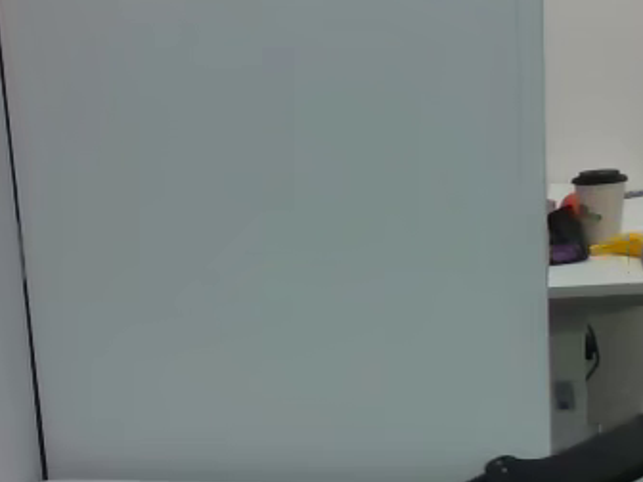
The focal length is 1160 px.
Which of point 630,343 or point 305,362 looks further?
point 630,343

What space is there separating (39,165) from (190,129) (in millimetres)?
124

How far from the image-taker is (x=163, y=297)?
87.7cm

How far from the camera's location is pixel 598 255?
6.487 ft

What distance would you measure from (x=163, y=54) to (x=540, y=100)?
0.872 ft

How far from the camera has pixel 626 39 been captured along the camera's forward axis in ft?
8.264

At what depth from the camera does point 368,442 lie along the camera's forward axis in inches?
34.13

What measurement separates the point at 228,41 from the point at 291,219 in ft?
0.441

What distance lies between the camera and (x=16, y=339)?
0.885m

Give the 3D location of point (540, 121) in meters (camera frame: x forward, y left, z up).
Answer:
(0.796, -0.146, 0.080)

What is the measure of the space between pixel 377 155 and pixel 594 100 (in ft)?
6.002

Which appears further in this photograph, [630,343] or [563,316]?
[630,343]

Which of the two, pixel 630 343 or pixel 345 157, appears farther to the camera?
pixel 630 343

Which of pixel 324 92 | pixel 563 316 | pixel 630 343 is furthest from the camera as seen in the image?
pixel 630 343

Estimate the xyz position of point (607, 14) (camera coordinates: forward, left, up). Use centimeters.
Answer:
(251.7, -59.6, 47.4)

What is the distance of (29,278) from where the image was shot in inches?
35.24

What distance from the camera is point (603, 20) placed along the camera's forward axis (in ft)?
8.271

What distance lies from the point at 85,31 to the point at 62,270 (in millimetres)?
183

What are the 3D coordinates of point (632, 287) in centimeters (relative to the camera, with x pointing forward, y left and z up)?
(174.7, -45.4, -7.0)

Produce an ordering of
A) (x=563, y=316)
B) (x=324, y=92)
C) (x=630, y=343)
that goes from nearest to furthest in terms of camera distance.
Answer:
(x=324, y=92), (x=563, y=316), (x=630, y=343)

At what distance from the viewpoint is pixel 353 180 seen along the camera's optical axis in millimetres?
830

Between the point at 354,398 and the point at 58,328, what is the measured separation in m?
0.238

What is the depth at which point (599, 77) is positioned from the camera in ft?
8.342
